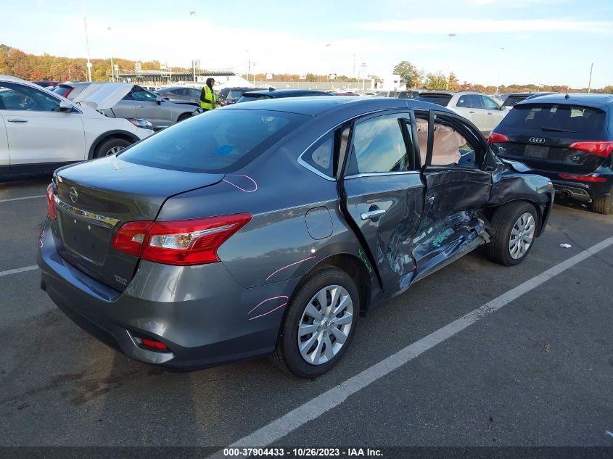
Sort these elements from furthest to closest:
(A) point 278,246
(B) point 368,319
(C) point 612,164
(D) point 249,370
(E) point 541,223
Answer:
(C) point 612,164 > (E) point 541,223 > (B) point 368,319 > (D) point 249,370 > (A) point 278,246

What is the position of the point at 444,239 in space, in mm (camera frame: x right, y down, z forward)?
(1193, 88, 4152)

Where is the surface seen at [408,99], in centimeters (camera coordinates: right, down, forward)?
(81, -103, 381)

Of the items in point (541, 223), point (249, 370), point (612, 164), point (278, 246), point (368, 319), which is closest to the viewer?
point (278, 246)

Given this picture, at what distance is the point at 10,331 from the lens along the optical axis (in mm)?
3408

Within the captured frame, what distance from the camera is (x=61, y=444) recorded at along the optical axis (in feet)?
7.81

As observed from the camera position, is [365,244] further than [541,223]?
No

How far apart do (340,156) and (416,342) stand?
1.47 metres

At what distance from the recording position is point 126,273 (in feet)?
7.89

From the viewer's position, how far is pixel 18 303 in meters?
3.82

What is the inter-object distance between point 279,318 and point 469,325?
73.3 inches

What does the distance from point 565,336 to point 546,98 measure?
16.5 ft

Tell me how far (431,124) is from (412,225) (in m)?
0.89

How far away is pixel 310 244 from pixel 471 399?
1349 millimetres

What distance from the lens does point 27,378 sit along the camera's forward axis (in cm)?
289

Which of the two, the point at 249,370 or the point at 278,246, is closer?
the point at 278,246

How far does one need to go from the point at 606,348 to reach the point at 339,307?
6.85ft

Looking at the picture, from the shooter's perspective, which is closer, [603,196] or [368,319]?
[368,319]

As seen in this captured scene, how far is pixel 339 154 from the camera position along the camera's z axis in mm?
3066

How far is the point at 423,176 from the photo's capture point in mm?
3662

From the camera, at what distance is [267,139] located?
294 centimetres

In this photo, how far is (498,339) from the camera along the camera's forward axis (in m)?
3.58

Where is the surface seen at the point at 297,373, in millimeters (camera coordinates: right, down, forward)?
(-52, 856, 2861)
